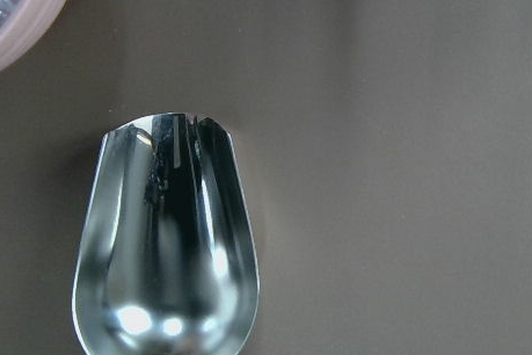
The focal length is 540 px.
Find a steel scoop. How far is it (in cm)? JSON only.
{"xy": [164, 265], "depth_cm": 29.7}
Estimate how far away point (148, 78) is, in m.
0.32
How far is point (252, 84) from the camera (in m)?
0.32
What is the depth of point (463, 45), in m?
0.33
